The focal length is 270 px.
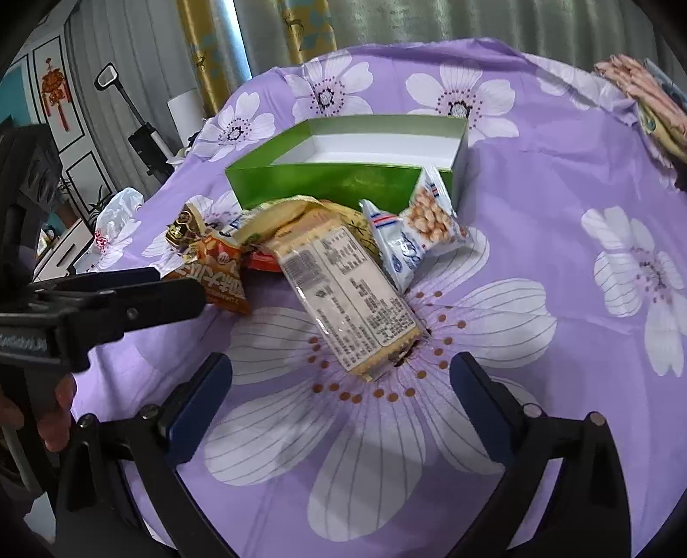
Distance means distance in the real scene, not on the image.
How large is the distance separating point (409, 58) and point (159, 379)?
658 mm

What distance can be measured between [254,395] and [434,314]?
134mm

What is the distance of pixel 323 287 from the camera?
0.541ft

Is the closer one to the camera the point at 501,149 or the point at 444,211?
the point at 444,211

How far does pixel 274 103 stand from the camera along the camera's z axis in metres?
0.561

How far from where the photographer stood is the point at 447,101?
41.5 centimetres

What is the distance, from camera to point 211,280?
0.191m

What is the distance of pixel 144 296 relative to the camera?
0.267ft

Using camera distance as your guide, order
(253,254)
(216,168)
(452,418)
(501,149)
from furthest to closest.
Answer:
(216,168) → (501,149) → (253,254) → (452,418)

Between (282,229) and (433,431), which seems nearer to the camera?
(433,431)

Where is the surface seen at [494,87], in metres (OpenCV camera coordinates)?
(0.287, -0.365, 0.349)

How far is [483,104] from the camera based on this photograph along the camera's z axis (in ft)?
1.250

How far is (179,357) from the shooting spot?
0.619 ft

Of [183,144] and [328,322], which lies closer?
[328,322]

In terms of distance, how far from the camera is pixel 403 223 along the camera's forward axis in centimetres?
17.1

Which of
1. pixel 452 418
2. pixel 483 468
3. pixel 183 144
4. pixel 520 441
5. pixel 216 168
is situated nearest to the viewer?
pixel 520 441

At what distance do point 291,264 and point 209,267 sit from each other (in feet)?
0.250

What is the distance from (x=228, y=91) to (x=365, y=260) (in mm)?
1258

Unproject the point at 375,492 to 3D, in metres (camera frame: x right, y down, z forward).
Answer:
(0.016, 0.110, 0.104)

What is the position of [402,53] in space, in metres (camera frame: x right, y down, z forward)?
(0.122, -0.465, 0.392)

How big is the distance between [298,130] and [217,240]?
281 millimetres

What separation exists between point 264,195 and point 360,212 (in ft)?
0.437

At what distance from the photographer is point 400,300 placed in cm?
16.3
